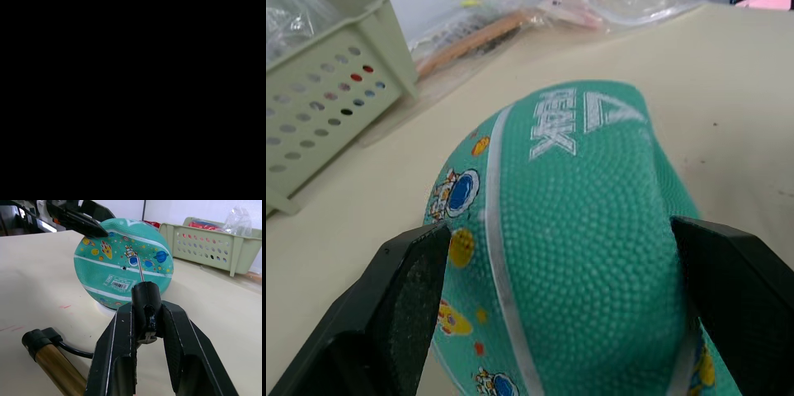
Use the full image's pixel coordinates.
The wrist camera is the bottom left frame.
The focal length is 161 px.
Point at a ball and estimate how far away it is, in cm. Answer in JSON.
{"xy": [122, 265], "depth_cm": 26.9}
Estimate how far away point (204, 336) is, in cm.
6.7
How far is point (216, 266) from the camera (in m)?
0.479
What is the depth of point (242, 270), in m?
0.450
